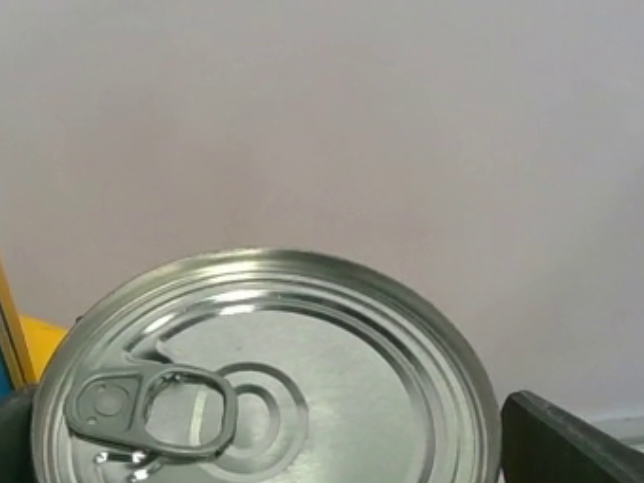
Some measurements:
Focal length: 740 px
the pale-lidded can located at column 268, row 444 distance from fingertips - 1.6 cm
